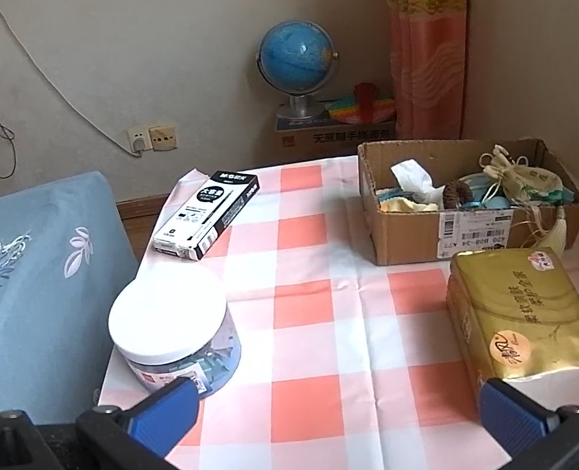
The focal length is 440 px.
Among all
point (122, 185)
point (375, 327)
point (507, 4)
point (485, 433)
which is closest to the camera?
point (485, 433)

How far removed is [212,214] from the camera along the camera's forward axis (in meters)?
0.514

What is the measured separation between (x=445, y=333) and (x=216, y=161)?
48.92 inches

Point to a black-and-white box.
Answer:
(207, 213)

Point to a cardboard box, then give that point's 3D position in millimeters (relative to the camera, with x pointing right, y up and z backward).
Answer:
(403, 231), at (106, 4, -398)

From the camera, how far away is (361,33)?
1.228 metres

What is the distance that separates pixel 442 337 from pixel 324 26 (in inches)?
44.54

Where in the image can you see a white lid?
(172, 333)

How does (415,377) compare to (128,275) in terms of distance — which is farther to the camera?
(128,275)

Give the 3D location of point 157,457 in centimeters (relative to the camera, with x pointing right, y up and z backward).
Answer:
(-2.6, -4.2, -7.3)

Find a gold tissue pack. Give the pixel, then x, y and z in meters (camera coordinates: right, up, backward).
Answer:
(526,319), at (0.167, -0.057, -0.273)

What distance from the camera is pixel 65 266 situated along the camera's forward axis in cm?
78.3

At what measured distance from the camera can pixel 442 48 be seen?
86.2 cm

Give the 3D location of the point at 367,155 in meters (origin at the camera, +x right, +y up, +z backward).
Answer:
(0.088, 0.093, -0.495)

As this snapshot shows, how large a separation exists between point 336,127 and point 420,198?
29.39 inches

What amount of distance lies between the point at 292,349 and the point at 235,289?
102 mm

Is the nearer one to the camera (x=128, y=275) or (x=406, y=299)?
(x=406, y=299)

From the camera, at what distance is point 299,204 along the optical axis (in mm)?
539

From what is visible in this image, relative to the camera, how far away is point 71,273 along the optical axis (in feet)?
2.633

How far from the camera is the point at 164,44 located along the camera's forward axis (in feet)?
4.059

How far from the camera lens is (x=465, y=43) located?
34.24 inches
